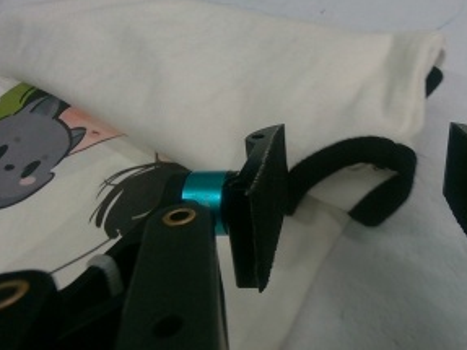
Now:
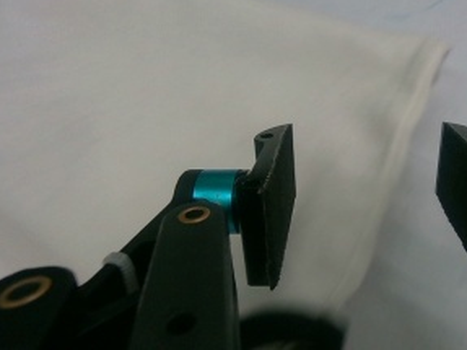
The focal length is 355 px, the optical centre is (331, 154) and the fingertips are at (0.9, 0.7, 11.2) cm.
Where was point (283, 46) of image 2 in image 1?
[281, 57]
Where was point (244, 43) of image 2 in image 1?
[241, 54]
